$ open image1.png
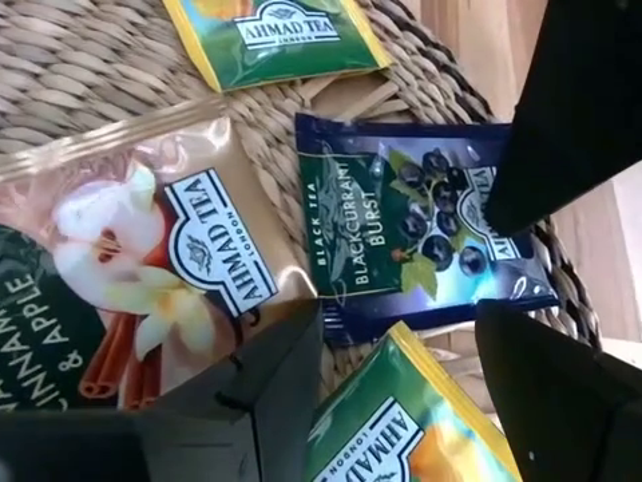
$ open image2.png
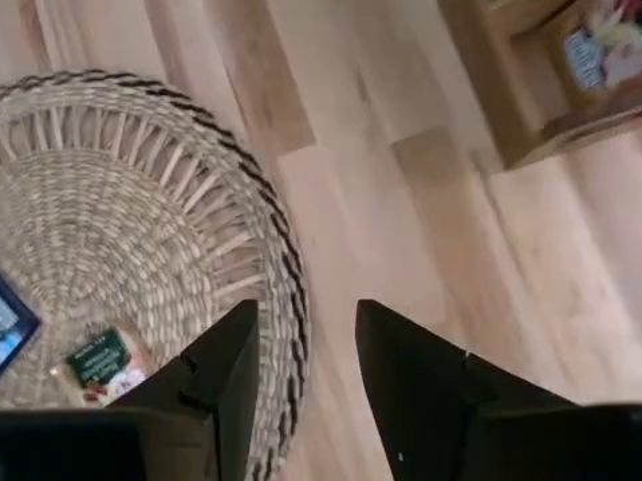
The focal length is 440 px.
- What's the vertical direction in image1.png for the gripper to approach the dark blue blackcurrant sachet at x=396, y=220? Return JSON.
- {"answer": "up"}
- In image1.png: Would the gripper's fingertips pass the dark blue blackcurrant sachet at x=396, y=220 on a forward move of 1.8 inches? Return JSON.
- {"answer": true}
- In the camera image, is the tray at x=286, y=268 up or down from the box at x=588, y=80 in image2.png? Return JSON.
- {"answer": "down"}
